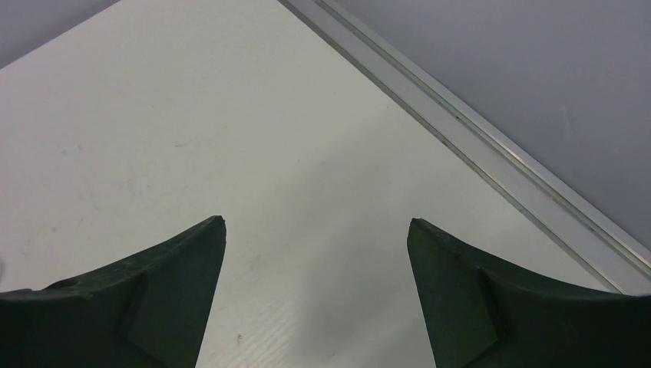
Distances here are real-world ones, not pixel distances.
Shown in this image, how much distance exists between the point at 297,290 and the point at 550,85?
0.811 feet

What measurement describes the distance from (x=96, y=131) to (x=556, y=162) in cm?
43.4

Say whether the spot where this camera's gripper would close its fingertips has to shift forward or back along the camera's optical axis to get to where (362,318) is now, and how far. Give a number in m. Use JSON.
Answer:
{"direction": "forward", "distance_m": 0.085}

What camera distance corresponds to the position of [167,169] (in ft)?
0.998

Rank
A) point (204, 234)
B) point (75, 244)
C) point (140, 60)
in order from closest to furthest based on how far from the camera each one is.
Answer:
point (204, 234) → point (75, 244) → point (140, 60)

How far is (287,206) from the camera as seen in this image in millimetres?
276

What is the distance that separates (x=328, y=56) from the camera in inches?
13.29

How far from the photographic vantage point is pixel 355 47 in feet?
1.164

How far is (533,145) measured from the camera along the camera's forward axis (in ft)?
0.965

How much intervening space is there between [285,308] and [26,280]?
0.734ft

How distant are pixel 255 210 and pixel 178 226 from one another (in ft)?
0.219

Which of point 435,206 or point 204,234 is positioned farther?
point 435,206

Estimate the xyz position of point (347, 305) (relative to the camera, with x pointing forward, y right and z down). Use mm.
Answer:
(239, 17, 88)

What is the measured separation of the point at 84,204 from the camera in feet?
0.983

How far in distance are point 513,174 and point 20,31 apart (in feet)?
1.775

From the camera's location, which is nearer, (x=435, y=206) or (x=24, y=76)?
(x=435, y=206)

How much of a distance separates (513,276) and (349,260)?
176 millimetres

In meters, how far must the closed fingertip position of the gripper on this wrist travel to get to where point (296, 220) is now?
0.123

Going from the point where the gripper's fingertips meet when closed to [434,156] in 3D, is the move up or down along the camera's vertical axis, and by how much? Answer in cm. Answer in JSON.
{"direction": "up", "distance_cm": 4.1}

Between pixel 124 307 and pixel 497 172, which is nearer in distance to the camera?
pixel 124 307

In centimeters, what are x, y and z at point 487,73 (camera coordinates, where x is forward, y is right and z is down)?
(29.2, 14.5, -9.7)

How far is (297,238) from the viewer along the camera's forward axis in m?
0.264

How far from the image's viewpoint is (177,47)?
36.9 centimetres

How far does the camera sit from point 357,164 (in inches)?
11.20

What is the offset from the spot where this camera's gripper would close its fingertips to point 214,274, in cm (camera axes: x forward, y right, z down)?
(-1.4, -4.1, 1.9)

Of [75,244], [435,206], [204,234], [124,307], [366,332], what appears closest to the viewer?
[124,307]

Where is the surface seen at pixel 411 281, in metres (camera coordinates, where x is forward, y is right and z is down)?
(0.241, 0.064, 0.071)
